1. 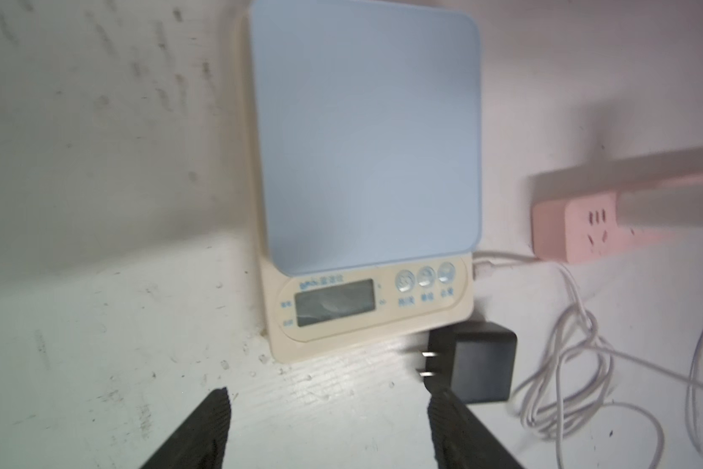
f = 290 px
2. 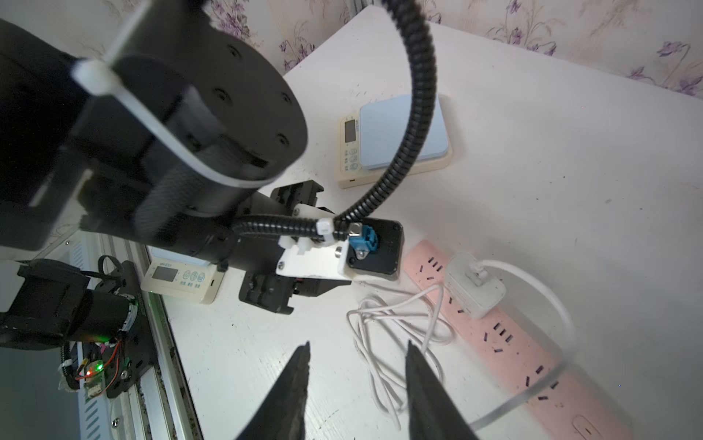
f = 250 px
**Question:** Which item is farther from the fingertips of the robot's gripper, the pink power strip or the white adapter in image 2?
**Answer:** the pink power strip

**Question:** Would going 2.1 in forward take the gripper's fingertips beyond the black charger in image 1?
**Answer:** nope

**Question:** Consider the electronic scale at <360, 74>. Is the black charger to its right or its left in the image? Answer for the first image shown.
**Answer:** right

